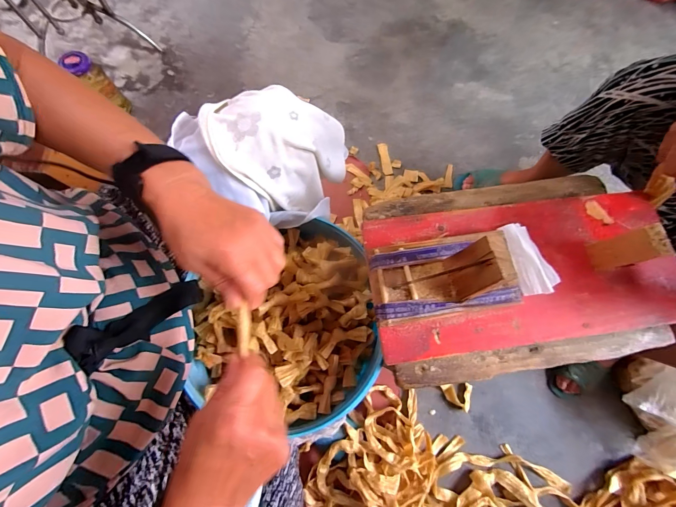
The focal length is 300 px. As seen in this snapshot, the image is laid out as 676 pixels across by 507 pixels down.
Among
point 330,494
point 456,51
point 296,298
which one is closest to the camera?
point 296,298

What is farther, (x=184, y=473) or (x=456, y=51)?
(x=456, y=51)

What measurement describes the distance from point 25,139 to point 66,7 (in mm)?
1293

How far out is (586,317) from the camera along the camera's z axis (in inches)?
13.61

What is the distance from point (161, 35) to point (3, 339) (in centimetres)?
120.0

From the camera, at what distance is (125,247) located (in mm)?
346

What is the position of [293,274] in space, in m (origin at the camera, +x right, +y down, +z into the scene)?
(-0.068, 0.033, 0.450)

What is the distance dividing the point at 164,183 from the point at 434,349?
0.32 meters

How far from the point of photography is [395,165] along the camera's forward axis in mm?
888

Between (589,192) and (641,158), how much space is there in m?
0.30

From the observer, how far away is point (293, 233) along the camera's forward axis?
48.9cm

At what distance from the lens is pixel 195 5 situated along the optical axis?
3.667 ft

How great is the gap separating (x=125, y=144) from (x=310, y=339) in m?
0.31

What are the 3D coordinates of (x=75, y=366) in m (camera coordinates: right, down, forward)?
(-0.228, 0.098, 0.258)

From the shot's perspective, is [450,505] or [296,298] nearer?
[296,298]

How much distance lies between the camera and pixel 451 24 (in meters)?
1.07

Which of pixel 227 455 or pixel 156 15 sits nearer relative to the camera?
pixel 227 455

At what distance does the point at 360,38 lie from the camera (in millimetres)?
1040

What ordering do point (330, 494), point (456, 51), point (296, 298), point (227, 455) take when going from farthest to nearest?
point (456, 51), point (330, 494), point (296, 298), point (227, 455)

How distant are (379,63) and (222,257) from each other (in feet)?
3.36

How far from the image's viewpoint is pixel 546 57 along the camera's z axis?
1019 mm

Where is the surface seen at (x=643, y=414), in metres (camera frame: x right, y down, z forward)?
(0.685, 0.361, 0.667)

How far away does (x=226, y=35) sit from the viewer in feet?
3.37
